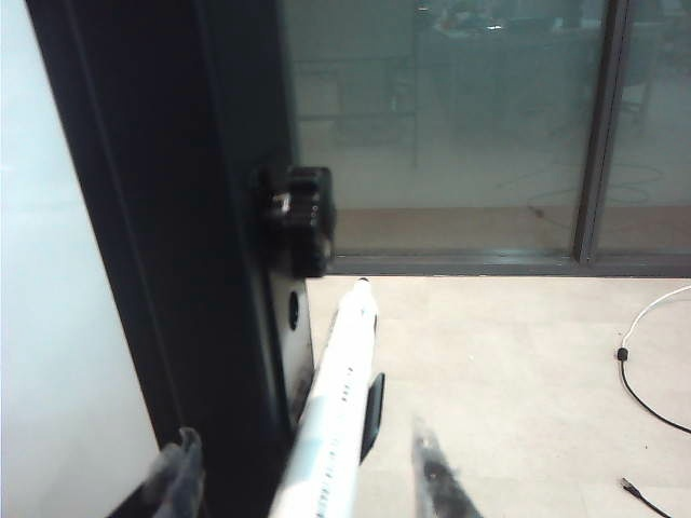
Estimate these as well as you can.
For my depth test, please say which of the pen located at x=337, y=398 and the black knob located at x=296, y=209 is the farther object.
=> pen
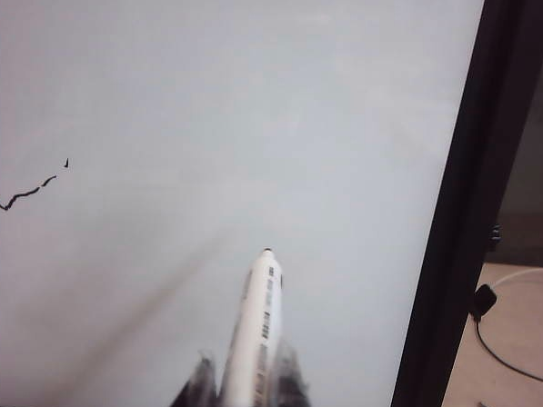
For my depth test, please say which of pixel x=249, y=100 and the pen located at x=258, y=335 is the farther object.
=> pixel x=249, y=100
